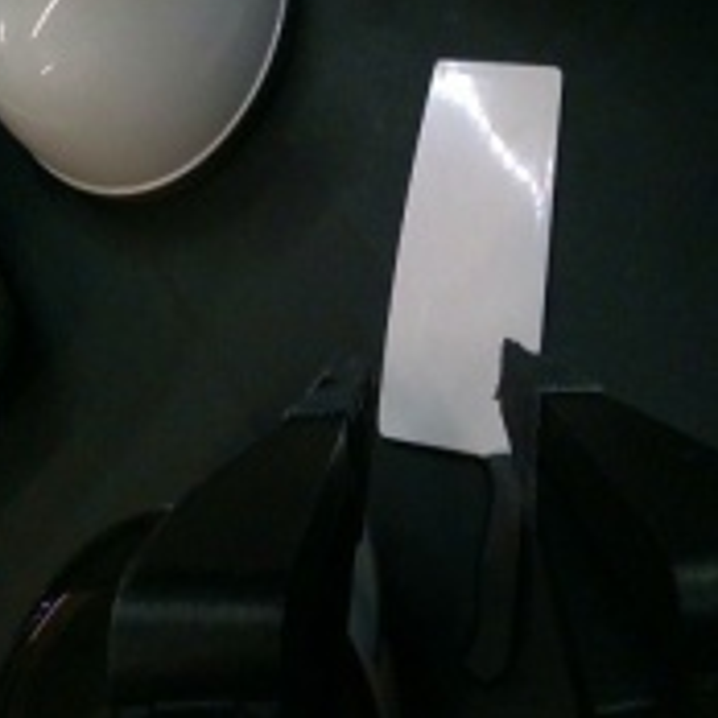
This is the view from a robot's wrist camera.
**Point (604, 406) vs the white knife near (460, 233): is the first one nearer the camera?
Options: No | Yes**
Yes

